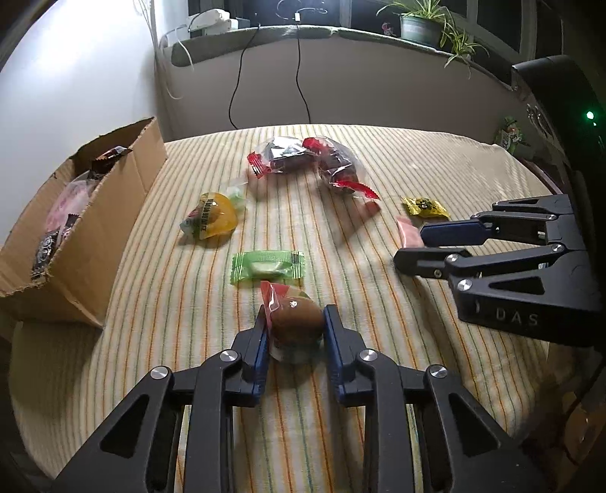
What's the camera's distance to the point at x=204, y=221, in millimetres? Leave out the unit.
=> 162
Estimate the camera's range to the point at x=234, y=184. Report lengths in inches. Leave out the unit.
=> 8
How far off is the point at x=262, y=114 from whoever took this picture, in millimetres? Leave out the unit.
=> 537
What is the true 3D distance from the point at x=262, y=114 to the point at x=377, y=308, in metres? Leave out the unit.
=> 0.59
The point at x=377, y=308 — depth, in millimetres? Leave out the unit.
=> 128
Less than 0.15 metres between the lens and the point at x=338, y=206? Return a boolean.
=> false
